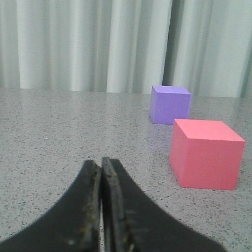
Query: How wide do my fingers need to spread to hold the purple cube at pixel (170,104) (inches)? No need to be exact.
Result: 3
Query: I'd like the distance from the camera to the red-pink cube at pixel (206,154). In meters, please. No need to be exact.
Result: 0.28
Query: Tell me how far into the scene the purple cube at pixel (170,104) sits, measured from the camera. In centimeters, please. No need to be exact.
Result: 48
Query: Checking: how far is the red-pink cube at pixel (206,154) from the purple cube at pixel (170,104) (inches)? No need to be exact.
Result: 8
